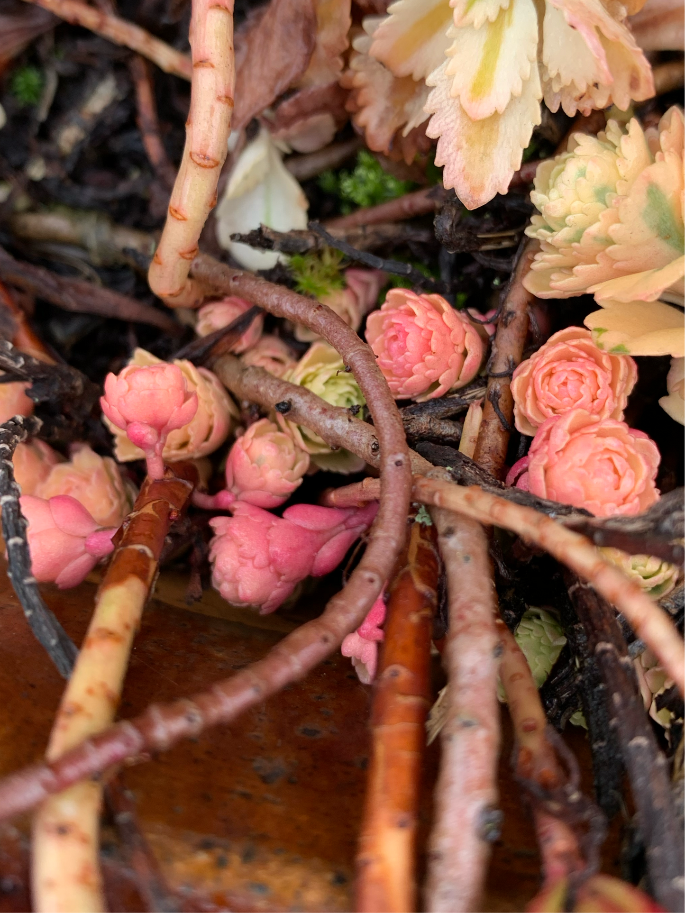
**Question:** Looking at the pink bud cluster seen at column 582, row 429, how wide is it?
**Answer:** The estimated width of the pink bud cluster seen at column 582, row 429 is 10 mm.

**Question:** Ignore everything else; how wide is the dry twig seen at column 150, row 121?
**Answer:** The real-world width of the dry twig seen at column 150, row 121 is close to 2 mm.

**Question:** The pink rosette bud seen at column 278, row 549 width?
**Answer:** Measured across, the pink rosette bud seen at column 278, row 549 comes to 7 mm.

